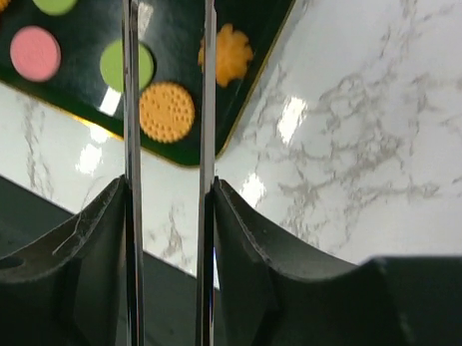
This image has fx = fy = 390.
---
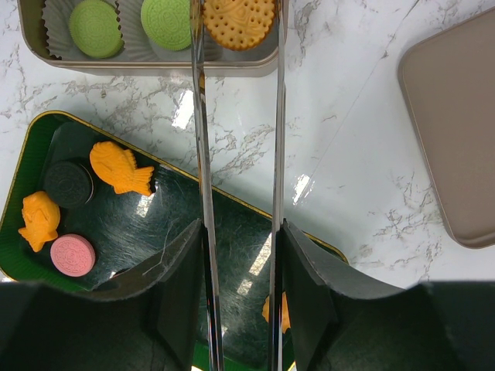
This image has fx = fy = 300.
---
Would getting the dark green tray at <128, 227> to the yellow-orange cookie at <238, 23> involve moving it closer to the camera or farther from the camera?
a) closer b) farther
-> a
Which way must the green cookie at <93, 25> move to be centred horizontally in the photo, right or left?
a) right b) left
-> a
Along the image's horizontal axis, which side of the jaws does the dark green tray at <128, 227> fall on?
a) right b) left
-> b
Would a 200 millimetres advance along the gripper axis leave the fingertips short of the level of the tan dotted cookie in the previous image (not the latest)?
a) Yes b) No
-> b
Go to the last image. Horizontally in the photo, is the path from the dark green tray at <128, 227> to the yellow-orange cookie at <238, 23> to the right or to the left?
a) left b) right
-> b
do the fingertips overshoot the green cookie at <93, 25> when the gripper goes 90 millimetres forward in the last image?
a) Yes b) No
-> b
